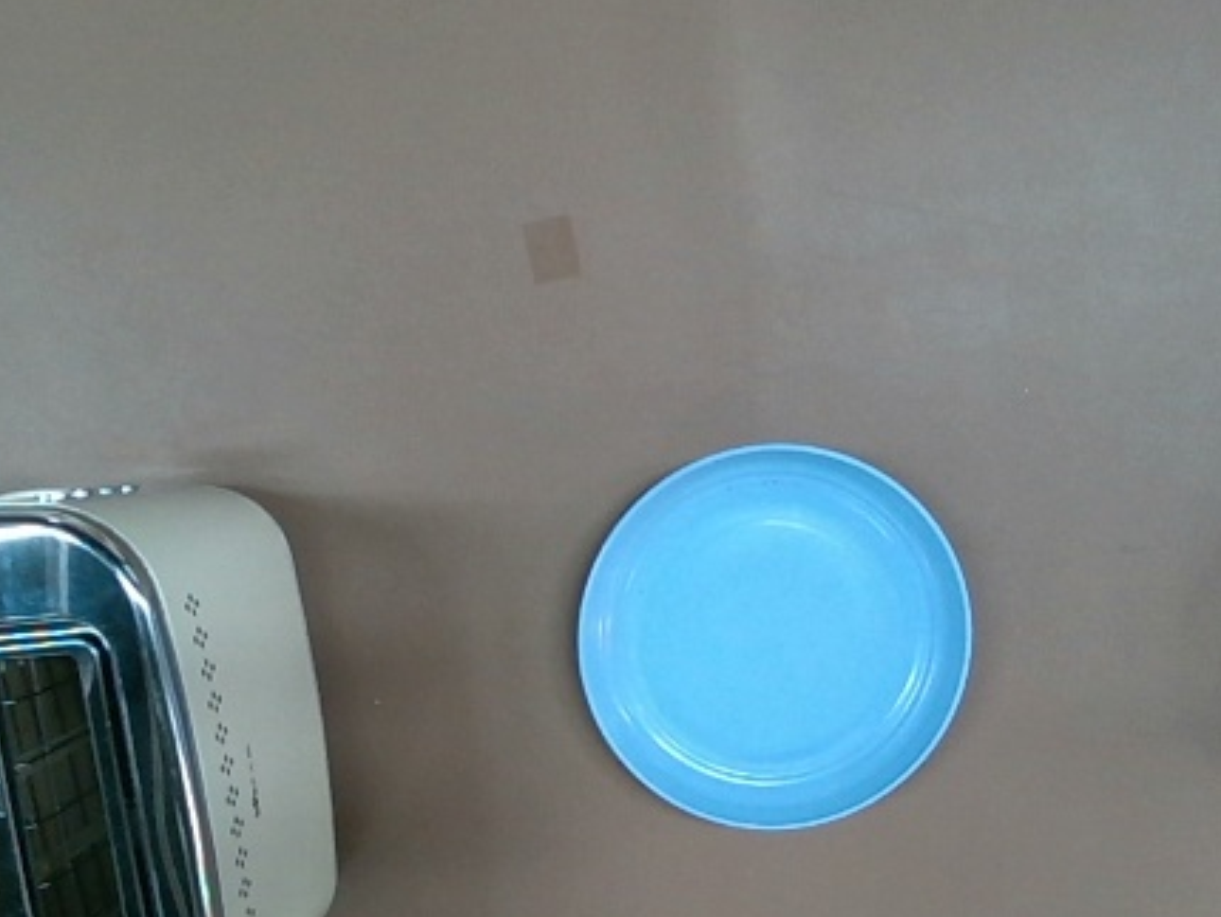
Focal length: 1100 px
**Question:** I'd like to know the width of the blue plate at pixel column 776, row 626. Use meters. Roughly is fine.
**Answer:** around 0.20 meters

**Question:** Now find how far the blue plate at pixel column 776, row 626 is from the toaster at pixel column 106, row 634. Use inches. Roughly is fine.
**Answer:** around 13 inches

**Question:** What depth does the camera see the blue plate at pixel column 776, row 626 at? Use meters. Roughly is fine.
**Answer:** around 0.57 meters

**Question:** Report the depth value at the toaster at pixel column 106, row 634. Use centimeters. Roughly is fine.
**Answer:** around 40 centimeters

